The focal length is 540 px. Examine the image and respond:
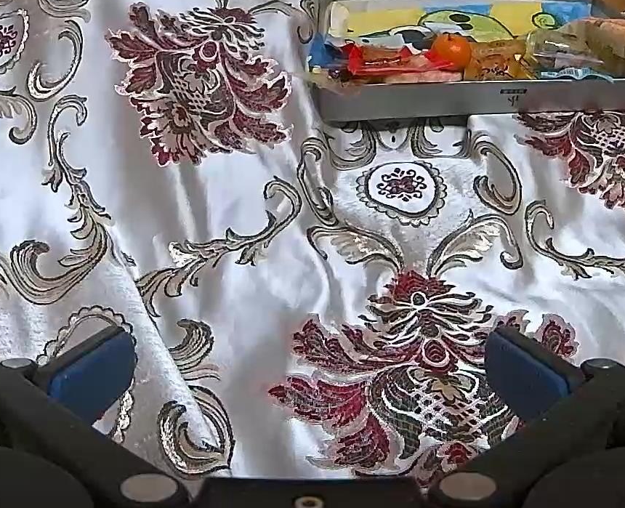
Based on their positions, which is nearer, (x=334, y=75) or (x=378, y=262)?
(x=378, y=262)

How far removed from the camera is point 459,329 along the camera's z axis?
1.008ft

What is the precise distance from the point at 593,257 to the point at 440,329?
0.455 ft

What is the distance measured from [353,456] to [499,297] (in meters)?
0.150

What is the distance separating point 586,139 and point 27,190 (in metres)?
0.443

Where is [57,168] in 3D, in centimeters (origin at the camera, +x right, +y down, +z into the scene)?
(-18.8, -6.0, 36.7)

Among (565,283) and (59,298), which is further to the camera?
(565,283)

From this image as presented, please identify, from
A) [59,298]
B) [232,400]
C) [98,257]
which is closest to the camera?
[232,400]

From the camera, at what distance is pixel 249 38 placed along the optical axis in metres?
0.446

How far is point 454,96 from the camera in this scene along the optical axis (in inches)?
17.30

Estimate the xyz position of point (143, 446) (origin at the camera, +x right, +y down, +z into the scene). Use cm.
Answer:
(-7.4, 8.7, 22.4)

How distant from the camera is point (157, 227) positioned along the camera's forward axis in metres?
0.360

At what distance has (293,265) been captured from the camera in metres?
0.345

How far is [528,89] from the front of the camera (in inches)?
16.72

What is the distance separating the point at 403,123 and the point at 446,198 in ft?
0.427

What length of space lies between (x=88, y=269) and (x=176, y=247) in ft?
0.223

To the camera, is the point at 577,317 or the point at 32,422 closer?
the point at 32,422

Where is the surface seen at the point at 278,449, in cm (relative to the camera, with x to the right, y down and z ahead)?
(-1.5, 8.9, 23.7)

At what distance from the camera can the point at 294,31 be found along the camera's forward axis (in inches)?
18.89

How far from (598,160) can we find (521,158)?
71mm

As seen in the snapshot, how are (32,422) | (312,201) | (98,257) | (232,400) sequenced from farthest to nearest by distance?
(312,201)
(98,257)
(232,400)
(32,422)

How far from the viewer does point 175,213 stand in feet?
1.184

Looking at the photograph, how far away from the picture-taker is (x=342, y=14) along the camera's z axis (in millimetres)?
612
